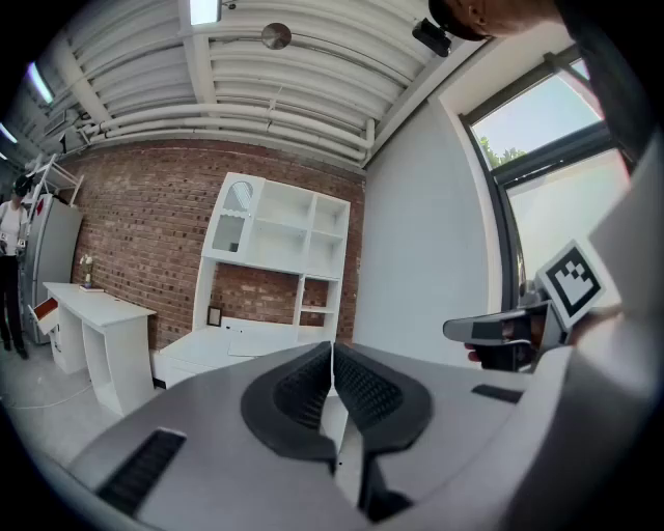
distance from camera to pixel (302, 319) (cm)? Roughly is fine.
approximately 135 centimetres
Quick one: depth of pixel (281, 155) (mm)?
approximately 1448 millimetres
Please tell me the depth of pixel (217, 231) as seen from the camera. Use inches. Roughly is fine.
approximately 36 inches
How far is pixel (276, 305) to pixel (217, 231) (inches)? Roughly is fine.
approximately 29 inches
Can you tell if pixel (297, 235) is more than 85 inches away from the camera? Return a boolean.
false
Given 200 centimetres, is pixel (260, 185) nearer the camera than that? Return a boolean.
true
